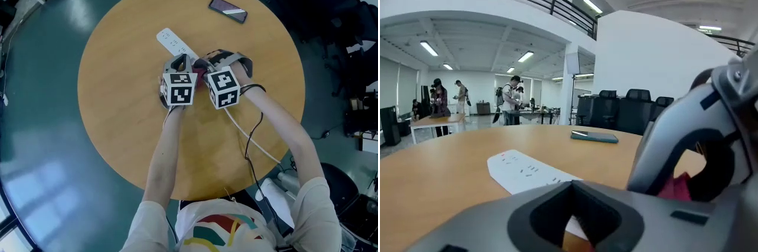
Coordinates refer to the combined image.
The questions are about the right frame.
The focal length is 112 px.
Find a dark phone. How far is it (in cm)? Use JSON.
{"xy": [594, 136], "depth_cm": 40.7}
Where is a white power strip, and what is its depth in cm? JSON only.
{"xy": [529, 171], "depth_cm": 15.0}
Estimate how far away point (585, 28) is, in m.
3.101
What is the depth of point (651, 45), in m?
2.127
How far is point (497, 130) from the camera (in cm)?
38.6
